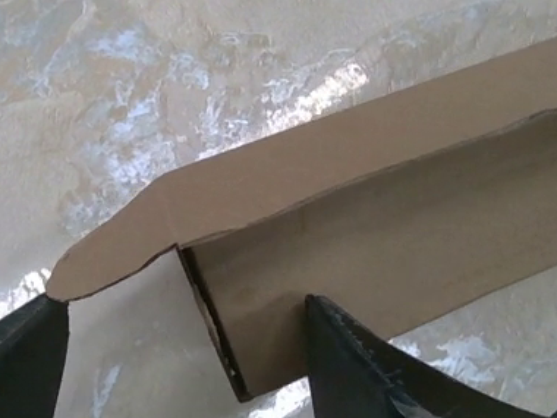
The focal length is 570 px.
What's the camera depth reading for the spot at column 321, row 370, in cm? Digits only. 12.6
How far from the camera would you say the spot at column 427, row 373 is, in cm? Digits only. 9.6
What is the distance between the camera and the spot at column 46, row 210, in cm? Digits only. 23.5
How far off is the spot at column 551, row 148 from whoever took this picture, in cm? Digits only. 16.3
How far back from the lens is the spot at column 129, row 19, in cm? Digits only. 25.2
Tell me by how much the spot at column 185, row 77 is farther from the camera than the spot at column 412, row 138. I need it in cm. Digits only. 10.3
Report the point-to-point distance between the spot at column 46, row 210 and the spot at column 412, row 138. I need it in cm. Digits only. 15.9
